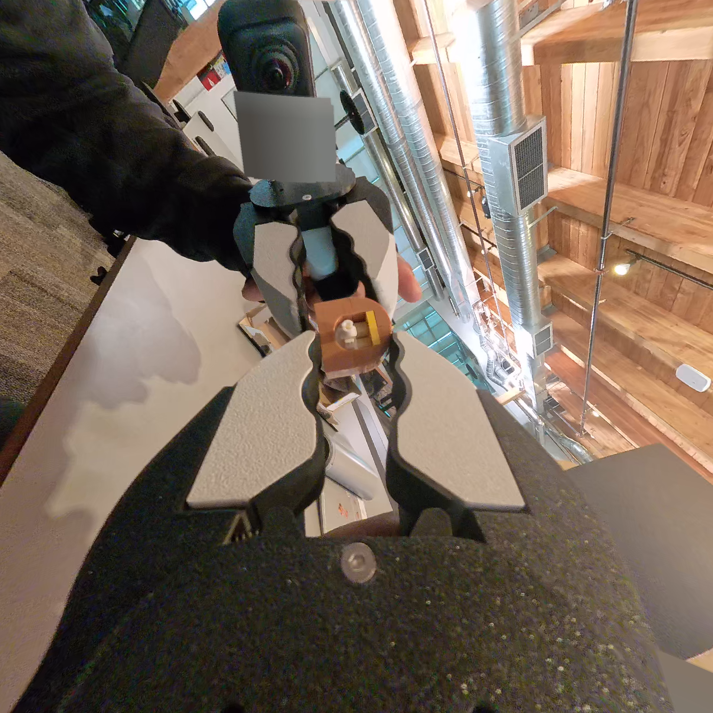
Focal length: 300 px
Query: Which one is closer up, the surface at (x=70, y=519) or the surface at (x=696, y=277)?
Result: the surface at (x=70, y=519)
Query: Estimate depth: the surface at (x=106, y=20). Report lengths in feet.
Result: 5.0 feet
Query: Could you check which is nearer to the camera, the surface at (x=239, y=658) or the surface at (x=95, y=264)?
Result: the surface at (x=239, y=658)
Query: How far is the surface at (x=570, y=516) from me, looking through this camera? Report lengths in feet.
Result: 0.2 feet
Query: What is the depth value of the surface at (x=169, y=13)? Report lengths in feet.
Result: 5.0 feet
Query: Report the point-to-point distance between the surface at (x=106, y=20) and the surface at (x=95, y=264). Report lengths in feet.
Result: 4.1 feet
